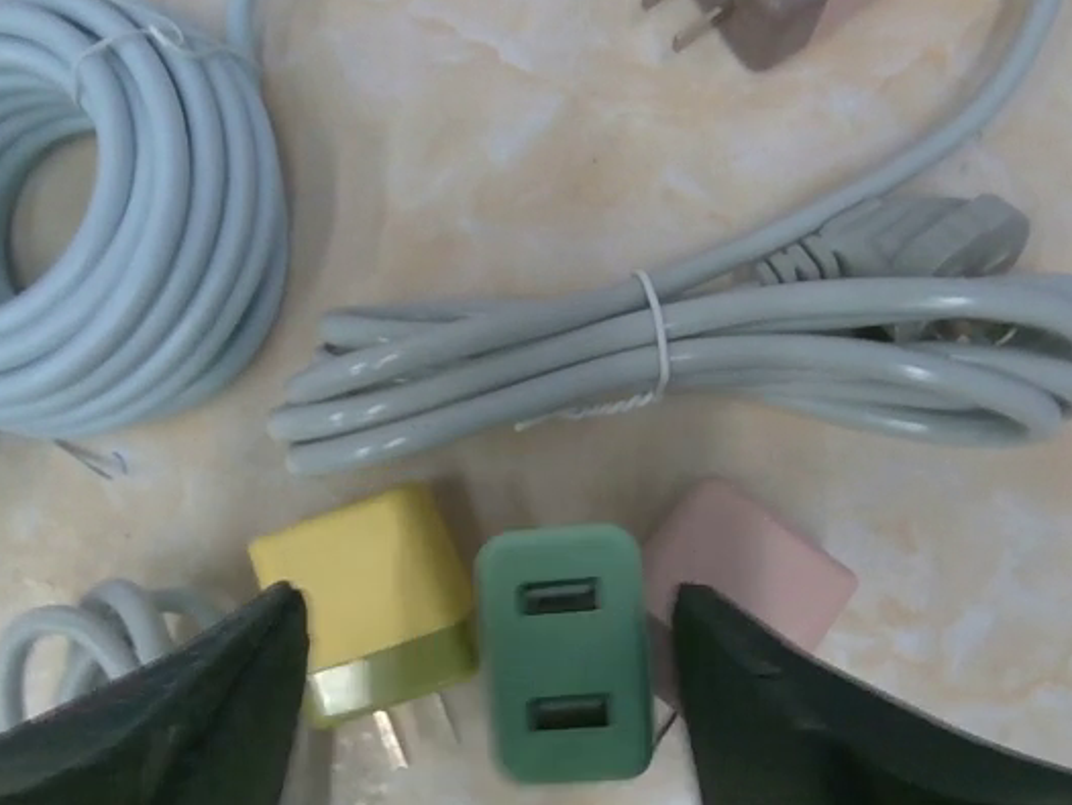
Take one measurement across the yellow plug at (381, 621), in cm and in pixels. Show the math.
Real size: about 4.4 cm
Edges: (339, 509), (411, 700)
Size in the image = sqrt((411 - 339)^2 + (700 - 509)^2) = 204 px
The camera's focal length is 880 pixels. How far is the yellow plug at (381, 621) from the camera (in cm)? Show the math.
Distance = focal length * real size / size in the image = 880 * 4.4 / 204 = 19.0 cm
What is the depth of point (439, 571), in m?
0.190
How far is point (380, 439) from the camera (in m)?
0.181
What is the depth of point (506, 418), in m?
0.180
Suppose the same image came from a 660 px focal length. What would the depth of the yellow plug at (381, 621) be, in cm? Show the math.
Distance = focal length * real size / size in the image = 660 * 4.4 / 204 = 14.2 cm
